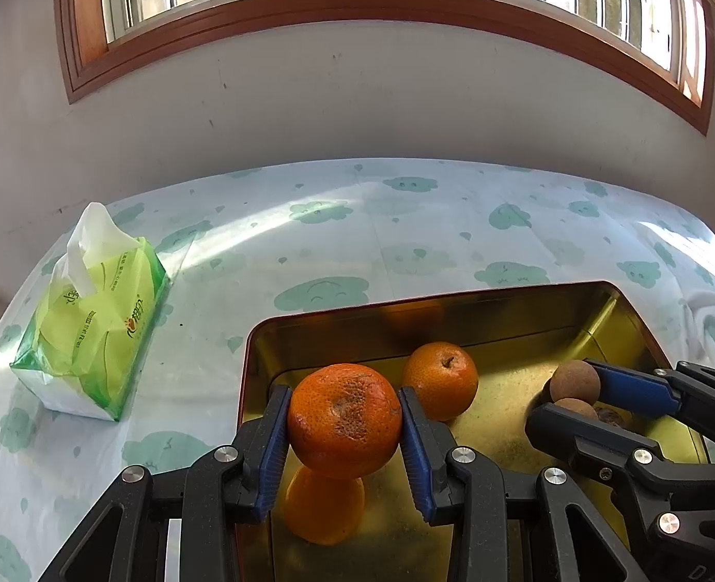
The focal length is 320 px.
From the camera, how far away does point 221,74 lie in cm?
41.2

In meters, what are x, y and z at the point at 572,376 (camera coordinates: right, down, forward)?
(0.094, 0.035, 0.112)

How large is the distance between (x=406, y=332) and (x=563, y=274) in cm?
18.2

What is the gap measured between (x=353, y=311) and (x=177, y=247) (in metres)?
0.229

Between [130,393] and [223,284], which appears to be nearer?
[130,393]

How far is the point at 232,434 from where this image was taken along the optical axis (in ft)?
0.504

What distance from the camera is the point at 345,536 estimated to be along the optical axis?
10.3cm

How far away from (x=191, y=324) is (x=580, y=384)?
0.244 metres

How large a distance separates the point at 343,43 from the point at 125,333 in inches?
19.59

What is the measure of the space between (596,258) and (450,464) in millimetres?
317

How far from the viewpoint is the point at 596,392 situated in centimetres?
10.7

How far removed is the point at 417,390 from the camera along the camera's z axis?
14.7cm

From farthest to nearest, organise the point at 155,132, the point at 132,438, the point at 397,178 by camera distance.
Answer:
the point at 155,132, the point at 397,178, the point at 132,438

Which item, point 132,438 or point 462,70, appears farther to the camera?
point 462,70

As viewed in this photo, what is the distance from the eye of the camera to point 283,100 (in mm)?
458

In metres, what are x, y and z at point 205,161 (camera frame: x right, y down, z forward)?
(-0.284, -0.252, 0.521)

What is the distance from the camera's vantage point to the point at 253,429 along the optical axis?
0.089 meters

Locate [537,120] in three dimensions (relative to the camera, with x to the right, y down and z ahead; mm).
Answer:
(335, -321, 461)

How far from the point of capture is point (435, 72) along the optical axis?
42.5 cm

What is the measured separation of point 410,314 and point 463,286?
0.093 m

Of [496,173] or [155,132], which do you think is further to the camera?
[155,132]

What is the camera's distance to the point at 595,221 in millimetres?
330

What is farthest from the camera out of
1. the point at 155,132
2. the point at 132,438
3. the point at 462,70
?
the point at 155,132
